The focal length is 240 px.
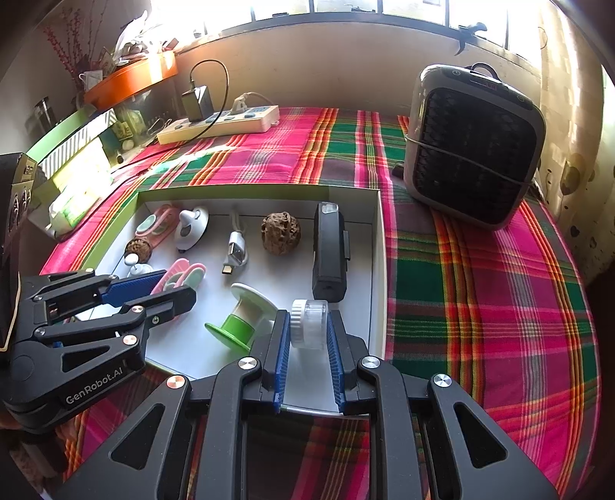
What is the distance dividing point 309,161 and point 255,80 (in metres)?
0.366

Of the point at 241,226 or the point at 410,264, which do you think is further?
the point at 241,226

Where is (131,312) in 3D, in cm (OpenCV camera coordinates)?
(-9.1, 2.8, 9.7)

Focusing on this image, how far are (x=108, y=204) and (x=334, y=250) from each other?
35.3 cm

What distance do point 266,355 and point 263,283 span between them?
80 mm

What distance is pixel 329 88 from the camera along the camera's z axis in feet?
1.350

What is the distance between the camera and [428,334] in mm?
129

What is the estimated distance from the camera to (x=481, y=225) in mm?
167

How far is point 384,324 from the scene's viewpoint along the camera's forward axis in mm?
101

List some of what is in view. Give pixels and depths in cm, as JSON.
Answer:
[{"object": "white ribbed cap", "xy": [308, 323], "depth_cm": 11.6}]

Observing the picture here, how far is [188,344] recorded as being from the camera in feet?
0.443

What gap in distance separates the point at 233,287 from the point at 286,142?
24.9 cm

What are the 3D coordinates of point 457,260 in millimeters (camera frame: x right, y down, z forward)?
(119, 2, 159)

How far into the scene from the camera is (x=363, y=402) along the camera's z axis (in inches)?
2.50

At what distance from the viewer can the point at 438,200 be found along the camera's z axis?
0.585 feet

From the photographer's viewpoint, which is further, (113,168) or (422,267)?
(113,168)

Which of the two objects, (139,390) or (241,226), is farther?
(241,226)

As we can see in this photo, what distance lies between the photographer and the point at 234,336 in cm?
10.7
